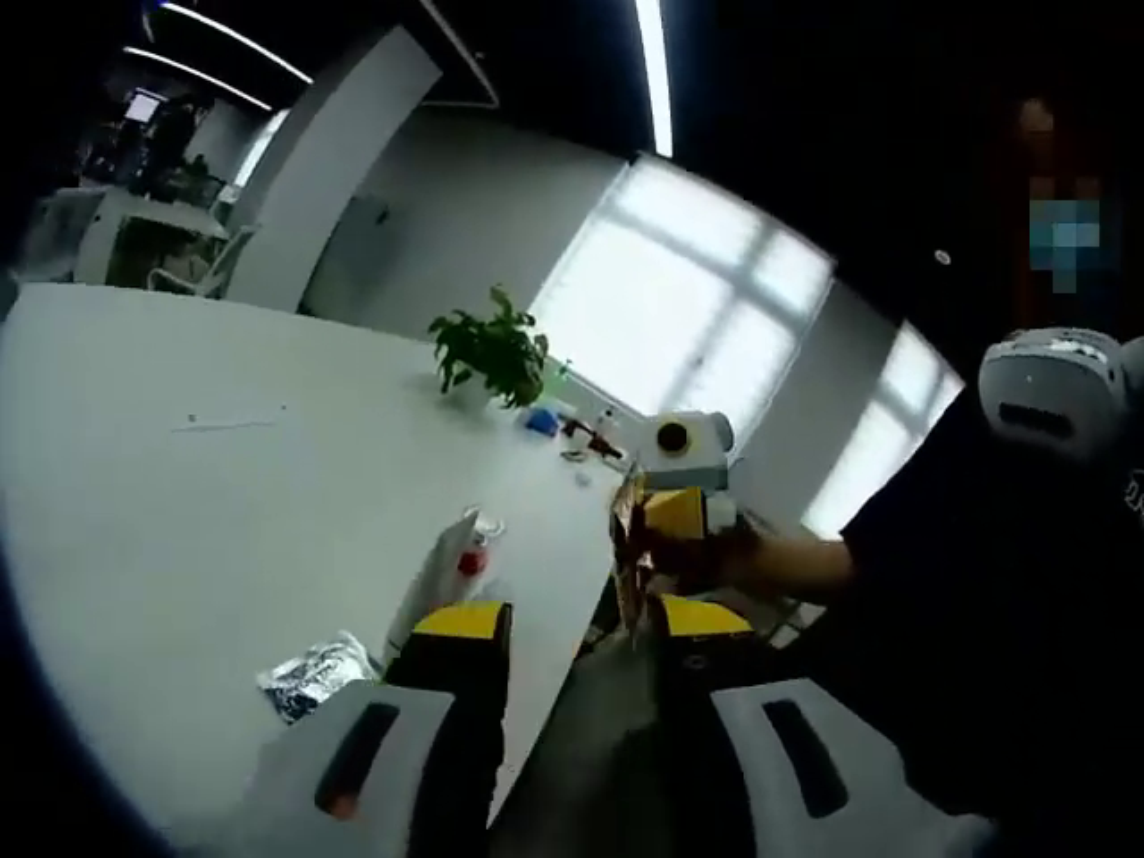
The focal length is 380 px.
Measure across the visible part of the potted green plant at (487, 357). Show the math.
Real size: about 31.6 cm
Endpoints: (441, 383), (534, 333)
Size in the image = sqrt((534 - 441)^2 + (383 - 333)^2) = 106 px
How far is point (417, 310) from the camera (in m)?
2.706
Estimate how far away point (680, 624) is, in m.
0.091
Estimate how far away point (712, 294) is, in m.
2.382
